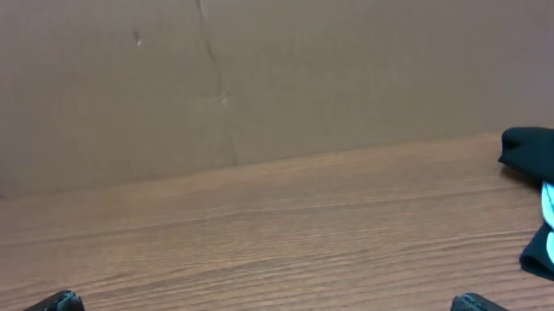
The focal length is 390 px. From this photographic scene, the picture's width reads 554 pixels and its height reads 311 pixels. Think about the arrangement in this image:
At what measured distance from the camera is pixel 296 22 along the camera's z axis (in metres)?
0.55

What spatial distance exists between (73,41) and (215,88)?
0.22m

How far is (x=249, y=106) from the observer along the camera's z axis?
1.989 feet

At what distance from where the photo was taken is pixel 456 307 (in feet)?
0.30

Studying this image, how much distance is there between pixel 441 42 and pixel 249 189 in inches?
13.52

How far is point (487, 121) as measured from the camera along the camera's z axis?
60.6cm

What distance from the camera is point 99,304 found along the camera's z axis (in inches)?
15.24

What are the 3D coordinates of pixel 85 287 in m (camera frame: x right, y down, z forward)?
(-0.211, 0.146, 0.418)

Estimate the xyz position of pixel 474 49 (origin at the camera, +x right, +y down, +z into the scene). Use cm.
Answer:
(27.9, -15.0, 56.3)

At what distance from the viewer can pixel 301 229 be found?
453mm

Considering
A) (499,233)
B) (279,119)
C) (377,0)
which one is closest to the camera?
(499,233)

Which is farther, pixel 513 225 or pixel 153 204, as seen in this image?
pixel 153 204

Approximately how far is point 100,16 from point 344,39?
34.9 centimetres

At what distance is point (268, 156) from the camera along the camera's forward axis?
641 mm

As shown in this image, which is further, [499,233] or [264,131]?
[264,131]

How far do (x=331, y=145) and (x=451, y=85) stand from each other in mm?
197

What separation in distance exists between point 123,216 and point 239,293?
0.27m

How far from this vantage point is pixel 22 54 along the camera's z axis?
0.58 meters

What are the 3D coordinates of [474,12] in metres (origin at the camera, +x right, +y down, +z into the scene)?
(0.268, -0.195, 0.543)

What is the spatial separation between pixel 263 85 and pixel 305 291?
332 mm

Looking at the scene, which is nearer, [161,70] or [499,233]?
[499,233]

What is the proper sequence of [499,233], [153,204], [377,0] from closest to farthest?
[499,233] < [377,0] < [153,204]

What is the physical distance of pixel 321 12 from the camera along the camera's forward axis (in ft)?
1.80
